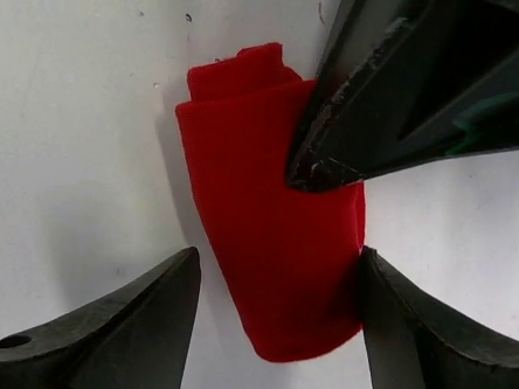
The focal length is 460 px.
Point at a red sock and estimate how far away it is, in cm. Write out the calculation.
Position in the image: (285, 243)
Opposite edges: (228, 59), (336, 347)
Apparent span = sqrt((336 - 228)^2 + (347 - 59)^2) = 308 px
Actual span: about 9.4 cm
Depth = focal length * actual span / apparent span = 460 * 9.4 / 308 = 14.0 cm
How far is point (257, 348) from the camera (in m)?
0.151
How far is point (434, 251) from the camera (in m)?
0.206
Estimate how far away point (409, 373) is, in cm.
8.3
